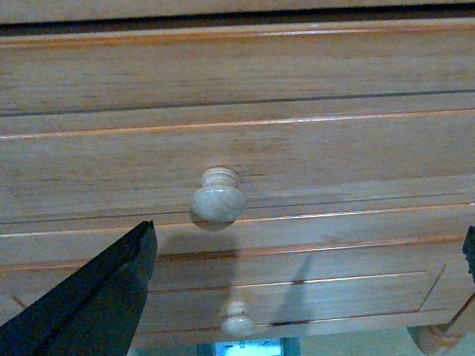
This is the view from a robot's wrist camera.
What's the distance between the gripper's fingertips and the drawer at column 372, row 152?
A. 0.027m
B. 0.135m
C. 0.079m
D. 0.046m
C. 0.079m

